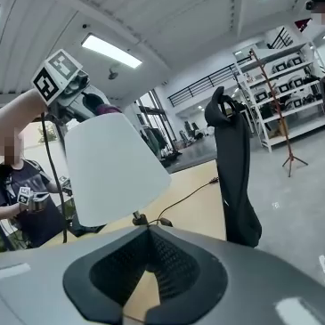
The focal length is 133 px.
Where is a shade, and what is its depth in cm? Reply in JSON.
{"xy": [106, 169], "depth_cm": 19.3}
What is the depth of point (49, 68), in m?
0.176
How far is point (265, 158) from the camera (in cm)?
205.3
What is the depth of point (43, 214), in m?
0.713
